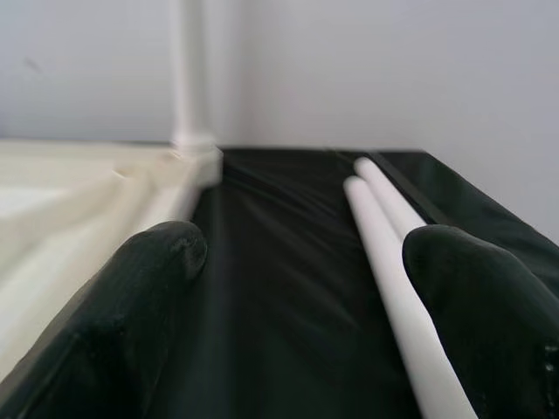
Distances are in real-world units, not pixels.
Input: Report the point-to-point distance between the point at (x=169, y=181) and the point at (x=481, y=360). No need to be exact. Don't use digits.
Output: Thirteen inches
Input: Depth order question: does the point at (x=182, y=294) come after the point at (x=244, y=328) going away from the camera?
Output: No
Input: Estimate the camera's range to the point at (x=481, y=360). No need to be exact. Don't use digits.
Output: Three inches
